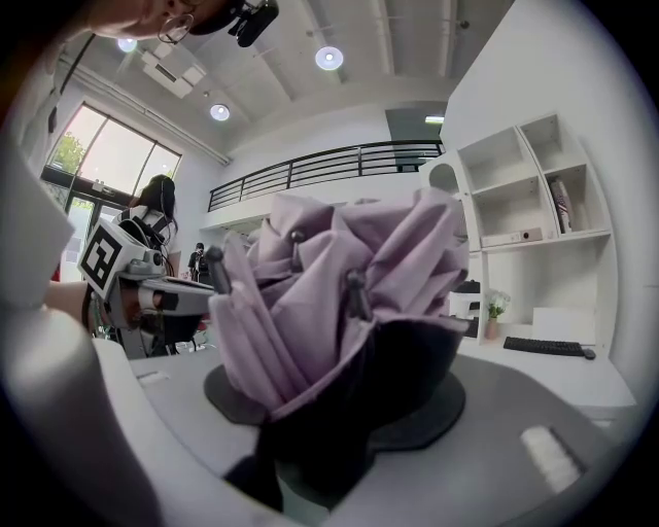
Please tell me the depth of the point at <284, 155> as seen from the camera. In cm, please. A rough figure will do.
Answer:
about 326 cm
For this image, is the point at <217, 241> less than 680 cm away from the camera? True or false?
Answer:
true
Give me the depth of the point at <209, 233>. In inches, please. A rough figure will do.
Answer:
about 158 in
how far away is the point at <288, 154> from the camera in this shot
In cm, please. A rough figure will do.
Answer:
about 322 cm
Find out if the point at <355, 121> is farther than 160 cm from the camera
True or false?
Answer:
true
